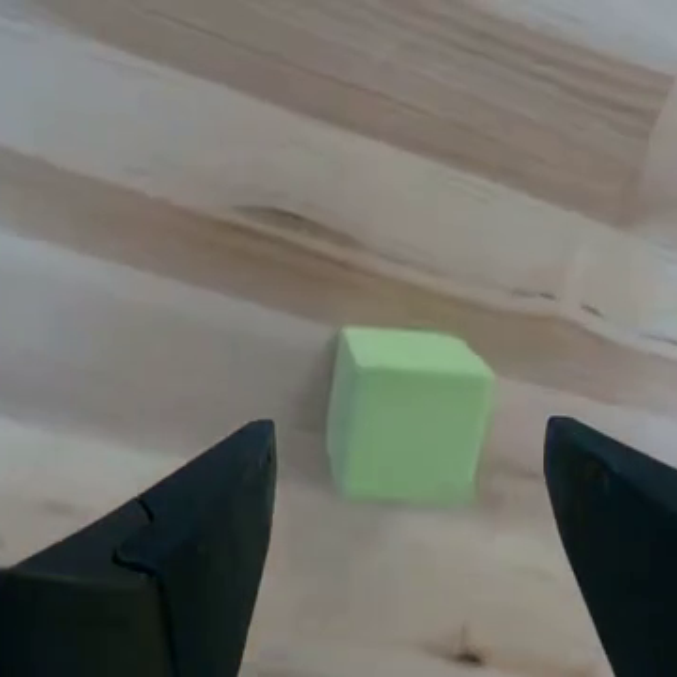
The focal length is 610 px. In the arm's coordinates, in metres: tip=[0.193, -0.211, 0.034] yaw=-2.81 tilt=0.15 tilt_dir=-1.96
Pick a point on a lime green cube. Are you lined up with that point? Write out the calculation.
Lime green cube: pixel (405, 414)
Going straight down, the gripper lands at: (400, 405)
Offset right in the picture ~ 0.001 m
Offset up in the picture ~ -0.001 m
Picture right, in the arm's axes = (cos(yaw), sin(yaw)) = (cos(-2.81), sin(-2.81)) = (-0.946, -0.326)
Picture up, in the arm's axes = (-sin(yaw), cos(yaw)) = (0.326, -0.946)
Move = offset right * picture right + offset up * picture up = 0.001 * (-0.946, -0.326) + (-0.001) * (0.326, -0.946) = (-0.001, 0.001) m
Goal = tip + move = (0.193, -0.211) + (-0.001, 0.001) = (0.192, -0.210) m
Distance to move = sqrt((-0.001)**2 + 0.001**2) = 0.001 m
Lined up (within 0.02 m)? 0.001 < 0.02, so yes
